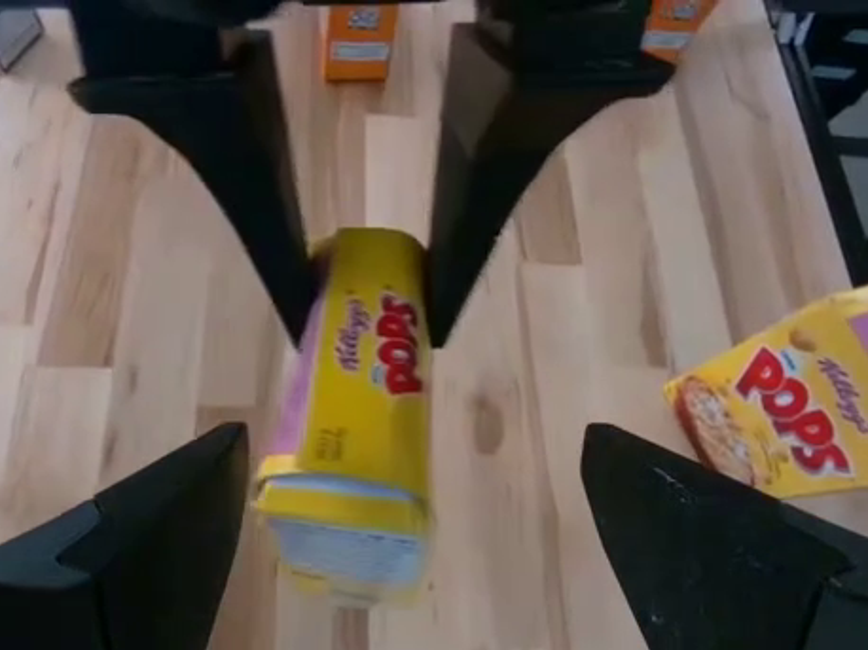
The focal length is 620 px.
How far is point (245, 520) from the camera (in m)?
0.30
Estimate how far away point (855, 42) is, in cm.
58.6
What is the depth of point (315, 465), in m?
0.12
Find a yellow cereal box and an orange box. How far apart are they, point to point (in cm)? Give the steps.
Yellow cereal box: at (825, 410), depth ≈ 25.7 cm
Orange box: at (370, 44), depth ≈ 37.3 cm
Gap in the image plane ≈ 28.5 cm
Depth gap = 37.3 - 25.7 = 11.6 cm
Straight-line distance = √(gap in the image plane² + depth gap²) = √(28.5² + 11.6²) = 30.8 cm
